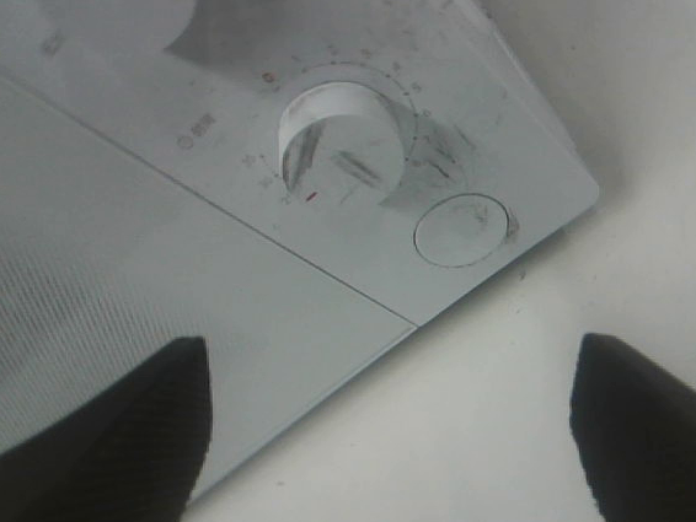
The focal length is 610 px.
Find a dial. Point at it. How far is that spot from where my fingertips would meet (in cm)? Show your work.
Where the fingertips would meet: pixel (391, 380), depth ≈ 12.0 cm
Dial: pixel (338, 134), depth ≈ 17.1 cm
Forward = object depth − fingertip depth = 17.1 − 12.0 = 5.1 cm
Right of the fingertips ≈ -1.4 cm
Down from the fingertips ≈ -5.5 cm
Total distance = √(forward² + right² + down²) = √(5.1² + (-1.4)² + (-5.5)²) = 7.6 cm
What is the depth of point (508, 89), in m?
0.190
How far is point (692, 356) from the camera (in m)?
0.193
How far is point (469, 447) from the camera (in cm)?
23.3
